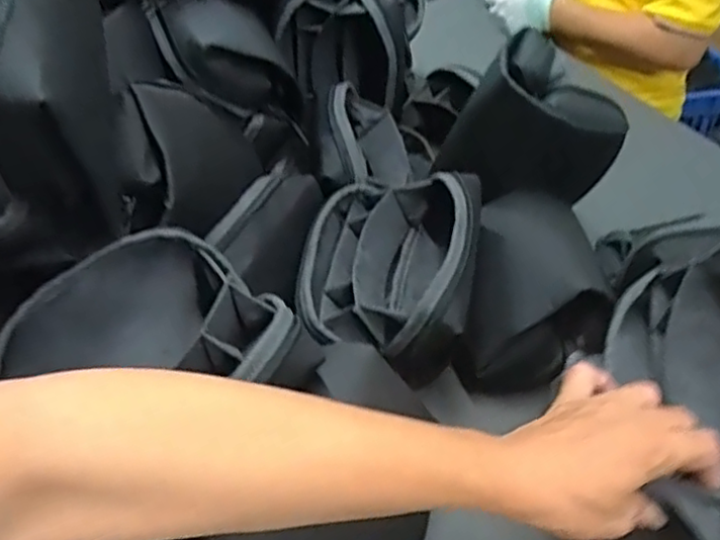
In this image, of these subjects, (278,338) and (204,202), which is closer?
(278,338)

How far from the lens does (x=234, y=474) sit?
251 mm

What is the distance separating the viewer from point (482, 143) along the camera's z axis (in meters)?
0.619

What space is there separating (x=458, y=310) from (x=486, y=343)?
0.172ft

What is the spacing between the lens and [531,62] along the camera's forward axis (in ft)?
1.929

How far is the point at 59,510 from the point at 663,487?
0.285m

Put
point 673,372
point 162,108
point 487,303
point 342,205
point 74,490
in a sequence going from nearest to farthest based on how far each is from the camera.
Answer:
1. point 74,490
2. point 673,372
3. point 162,108
4. point 487,303
5. point 342,205

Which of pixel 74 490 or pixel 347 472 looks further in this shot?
pixel 347 472

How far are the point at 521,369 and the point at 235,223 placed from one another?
0.834 feet

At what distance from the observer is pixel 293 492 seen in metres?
0.268

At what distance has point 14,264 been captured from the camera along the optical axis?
0.422 m

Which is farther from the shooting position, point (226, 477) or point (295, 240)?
point (295, 240)

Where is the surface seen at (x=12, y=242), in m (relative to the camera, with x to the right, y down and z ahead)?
(-0.202, -0.016, 0.409)

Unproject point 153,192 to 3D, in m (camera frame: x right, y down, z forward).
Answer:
(-0.140, -0.052, 0.471)

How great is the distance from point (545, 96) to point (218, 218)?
11.40 inches

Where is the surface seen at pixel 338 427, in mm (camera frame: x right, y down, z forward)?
(-9, 66, 287)

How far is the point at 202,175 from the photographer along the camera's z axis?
518mm

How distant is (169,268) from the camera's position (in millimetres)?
471

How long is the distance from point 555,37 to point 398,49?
564mm

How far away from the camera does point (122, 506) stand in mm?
241

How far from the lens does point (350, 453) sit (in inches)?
10.93

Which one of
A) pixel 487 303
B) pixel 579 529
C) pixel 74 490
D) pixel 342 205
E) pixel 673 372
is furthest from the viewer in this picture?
pixel 342 205

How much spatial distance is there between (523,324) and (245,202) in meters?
0.240
